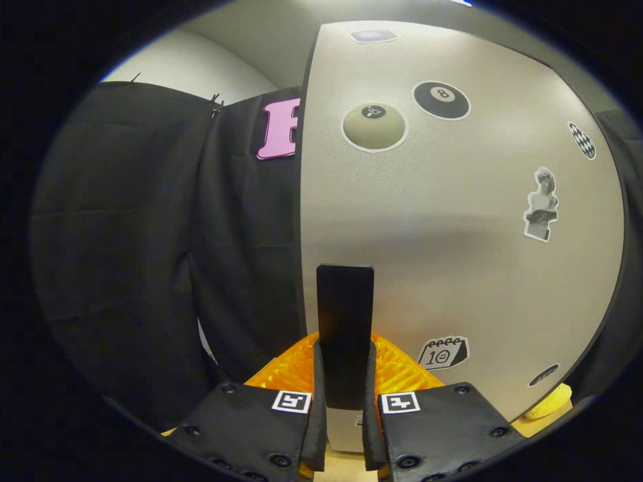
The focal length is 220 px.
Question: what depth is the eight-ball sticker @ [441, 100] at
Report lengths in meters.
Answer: Close to 0.108 meters.

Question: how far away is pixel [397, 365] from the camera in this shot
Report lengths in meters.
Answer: 0.085 meters or so.

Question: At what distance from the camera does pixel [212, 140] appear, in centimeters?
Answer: It's roughly 82.9 centimeters from the lens.

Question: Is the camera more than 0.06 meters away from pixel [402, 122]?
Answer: yes

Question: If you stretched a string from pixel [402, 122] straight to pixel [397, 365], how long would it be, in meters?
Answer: I'd say 0.169 meters.

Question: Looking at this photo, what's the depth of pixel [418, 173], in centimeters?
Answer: Estimated at 12.0 centimeters.

